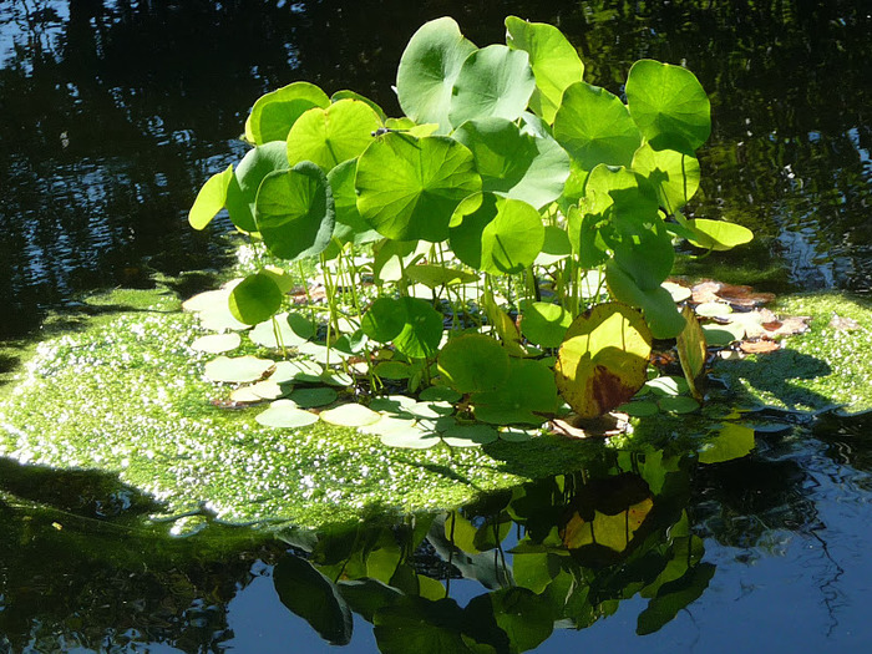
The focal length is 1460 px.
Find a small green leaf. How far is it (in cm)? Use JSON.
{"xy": [431, 71], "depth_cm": 272.4}
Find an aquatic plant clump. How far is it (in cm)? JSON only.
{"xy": [461, 241], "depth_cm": 252.4}
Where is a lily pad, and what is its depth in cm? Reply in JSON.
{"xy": [603, 359], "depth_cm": 250.8}
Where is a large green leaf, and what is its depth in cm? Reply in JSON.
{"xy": [414, 184], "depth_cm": 247.6}
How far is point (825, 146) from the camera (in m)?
3.593
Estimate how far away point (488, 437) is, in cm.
254.5
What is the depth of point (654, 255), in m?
2.540
